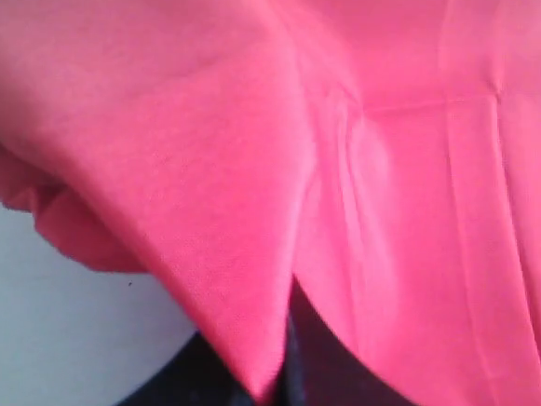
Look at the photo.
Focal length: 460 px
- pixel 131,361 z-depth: 12.1 inches
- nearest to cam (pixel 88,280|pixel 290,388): pixel 290,388
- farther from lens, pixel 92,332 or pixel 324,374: pixel 92,332
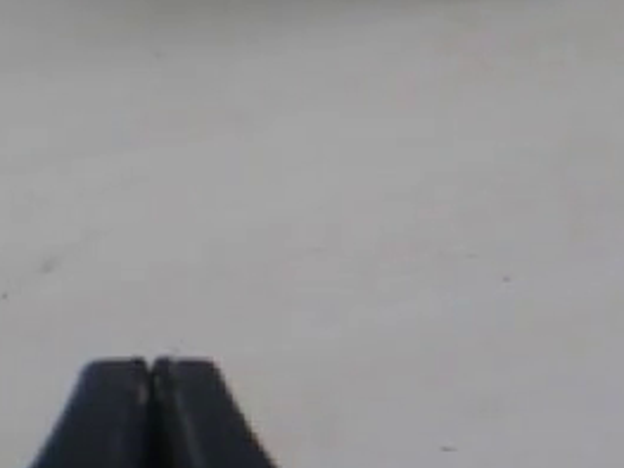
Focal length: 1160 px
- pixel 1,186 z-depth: 16.4 inches
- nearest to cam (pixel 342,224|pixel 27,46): pixel 342,224
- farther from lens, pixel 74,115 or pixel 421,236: pixel 74,115
